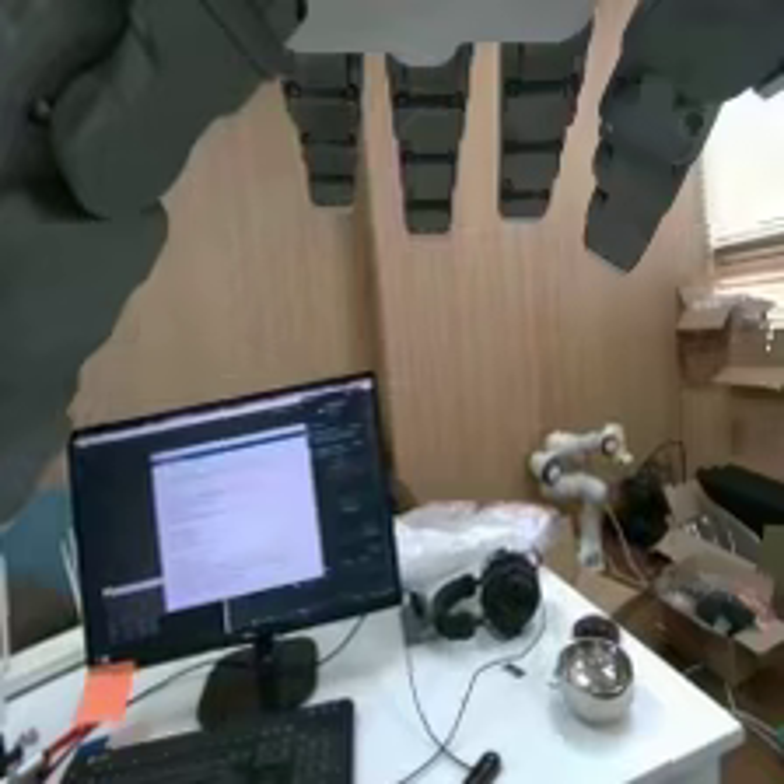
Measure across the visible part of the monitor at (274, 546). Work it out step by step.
True span: about 53.6 cm
Edge pixels: (81, 570), (390, 532)
Apparent span = sqrt((390 - 81)^2 + (570 - 532)^2) = 311 px
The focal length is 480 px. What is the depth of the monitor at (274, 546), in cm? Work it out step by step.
Depth = focal length * true span / apparent span = 480 * 53.6 / 311 = 82.7 cm
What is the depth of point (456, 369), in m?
2.571
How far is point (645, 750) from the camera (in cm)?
63.9
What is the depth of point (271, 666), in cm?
88.3
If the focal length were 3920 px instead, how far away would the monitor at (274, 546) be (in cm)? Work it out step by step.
Depth = focal length * true span / apparent span = 3920 * 53.6 / 311 = 675.6 cm
